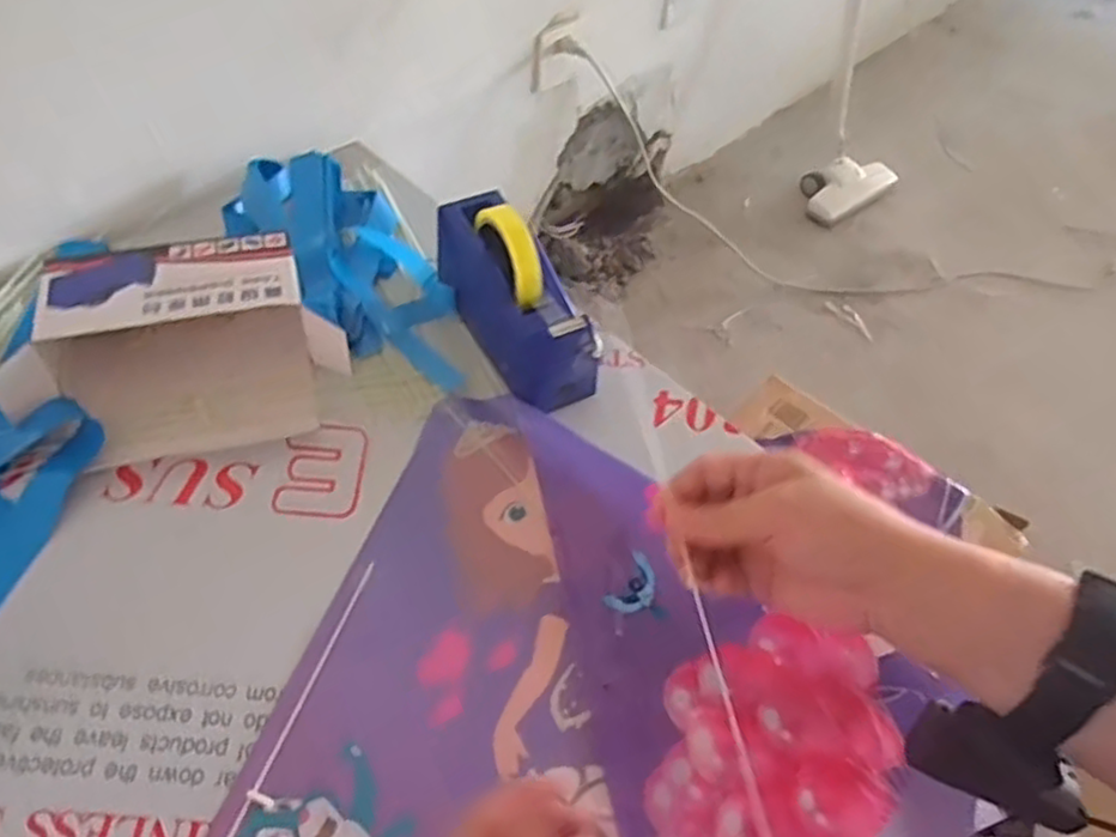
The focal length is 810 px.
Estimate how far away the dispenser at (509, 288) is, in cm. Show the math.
Endpoints: (449, 202), (578, 401)
Real span ≈ 21.3 cm
Span in the image = √((578 - 449)² + (401 - 202)²) = 237 px
Depth = focal length × real span / span in the image = 810 × 21.3 / 237 = 72.8 cm
